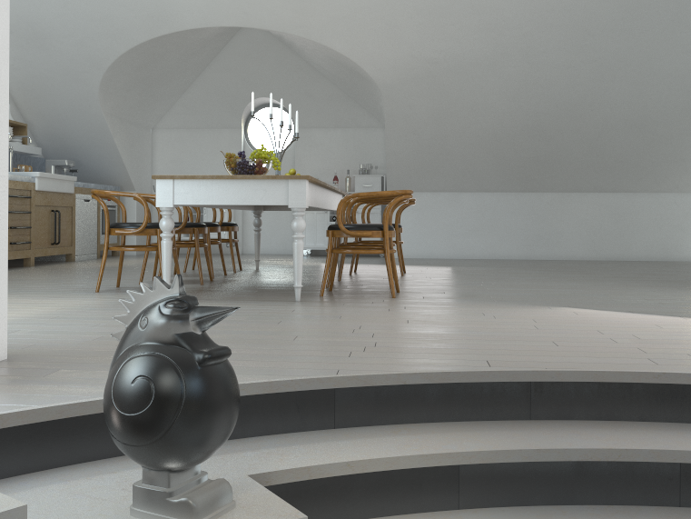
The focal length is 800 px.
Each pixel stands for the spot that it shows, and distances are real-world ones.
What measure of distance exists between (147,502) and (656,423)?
181 centimetres

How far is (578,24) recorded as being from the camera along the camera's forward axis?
853 centimetres

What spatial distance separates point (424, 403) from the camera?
279 centimetres

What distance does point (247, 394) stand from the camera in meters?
2.57

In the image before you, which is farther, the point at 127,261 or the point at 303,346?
the point at 127,261

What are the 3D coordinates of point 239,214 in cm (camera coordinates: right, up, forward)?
(-159, 67, 1196)

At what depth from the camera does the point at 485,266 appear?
9200mm

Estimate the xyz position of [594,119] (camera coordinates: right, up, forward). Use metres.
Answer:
(2.99, 1.68, 9.70)

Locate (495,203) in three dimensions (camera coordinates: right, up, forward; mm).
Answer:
(2030, 767, 10959)

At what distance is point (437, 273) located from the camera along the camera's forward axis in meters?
8.02

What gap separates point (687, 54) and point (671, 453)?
7.41 meters

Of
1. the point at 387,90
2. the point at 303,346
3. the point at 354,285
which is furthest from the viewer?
the point at 387,90

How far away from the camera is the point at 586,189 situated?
10.8 meters

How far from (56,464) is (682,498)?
1.85 m

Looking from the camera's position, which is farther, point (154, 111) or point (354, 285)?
point (154, 111)

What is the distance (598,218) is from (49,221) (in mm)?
6987

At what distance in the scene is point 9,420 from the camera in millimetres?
2146

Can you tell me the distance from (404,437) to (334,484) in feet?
1.18

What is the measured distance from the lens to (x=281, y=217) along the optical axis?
1205cm

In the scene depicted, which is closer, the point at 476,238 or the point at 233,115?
the point at 476,238

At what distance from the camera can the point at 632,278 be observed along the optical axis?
7484mm

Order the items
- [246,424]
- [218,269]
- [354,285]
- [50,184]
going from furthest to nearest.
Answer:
[50,184] → [218,269] → [354,285] → [246,424]

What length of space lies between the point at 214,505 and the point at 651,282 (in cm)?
595
